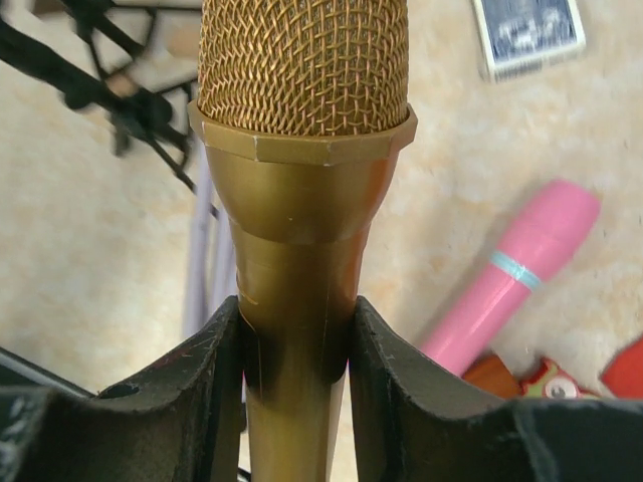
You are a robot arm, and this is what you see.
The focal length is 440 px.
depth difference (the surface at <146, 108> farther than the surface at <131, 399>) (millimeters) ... 261
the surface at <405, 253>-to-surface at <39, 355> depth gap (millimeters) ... 101
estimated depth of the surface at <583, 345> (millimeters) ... 296
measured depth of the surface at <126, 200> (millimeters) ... 434
